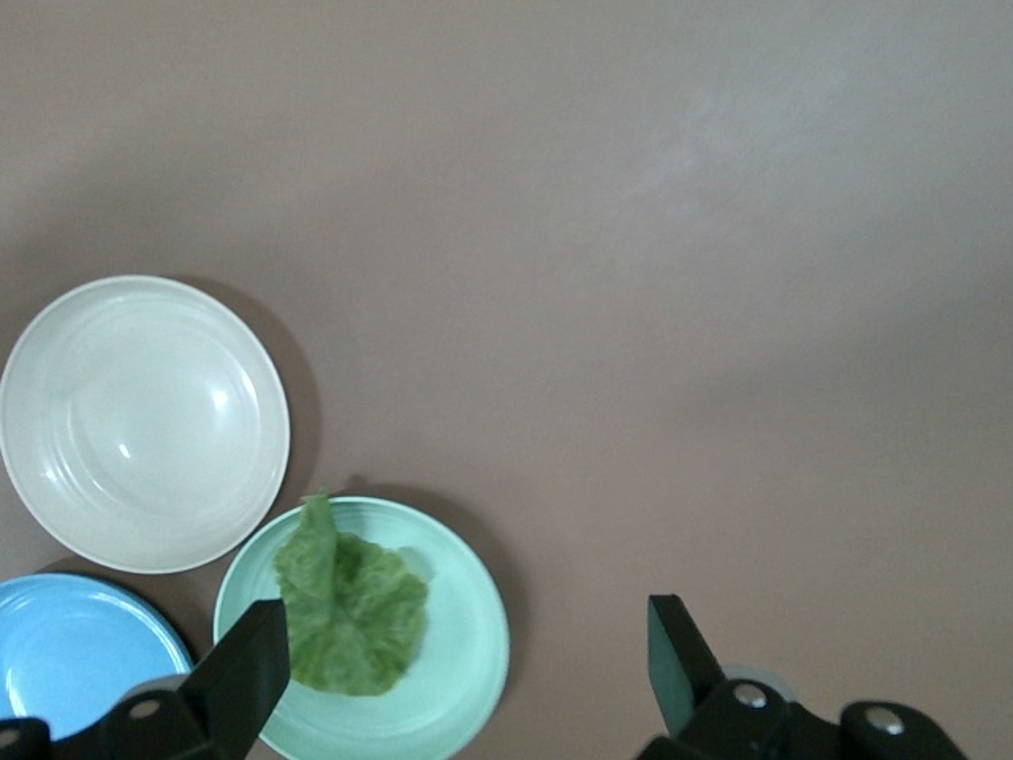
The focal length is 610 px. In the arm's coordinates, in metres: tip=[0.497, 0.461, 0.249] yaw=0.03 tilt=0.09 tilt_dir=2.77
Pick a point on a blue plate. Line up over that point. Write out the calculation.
Blue plate: pixel (64, 653)
Going straight down, the gripper lands at: (520, 441)
Offset right in the picture ≈ -0.334 m
Offset up in the picture ≈ -0.154 m
Picture right, in the arm's axes = (cos(yaw), sin(yaw)) = (cos(0.03), sin(0.03)) = (1.000, 0.030)
Picture up, in the arm's axes = (-sin(yaw), cos(yaw)) = (-0.030, 1.000)
Move = offset right × picture right + offset up × picture up = -0.334 × (1.000, 0.030) + (-0.154) × (-0.030, 1.000) = (-0.329, -0.164) m
Goal = tip + move = (0.497, 0.461) + (-0.329, -0.164) = (0.168, 0.297) m
Distance to move = √((-0.329)² + (-0.164)²) = 0.368 m
Lined up to begin with (within 0.02 m)? 0.368 ≥ 0.02, so no
